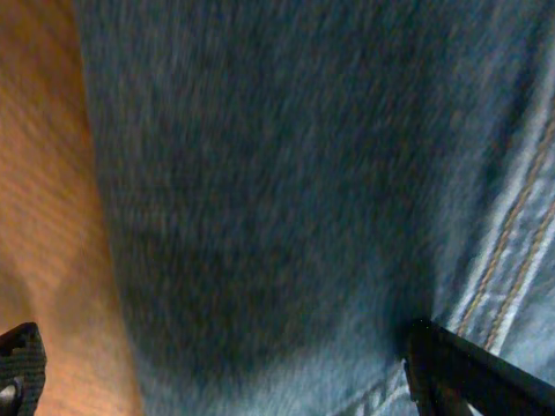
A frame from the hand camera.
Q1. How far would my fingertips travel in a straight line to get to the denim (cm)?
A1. 5.9 cm.

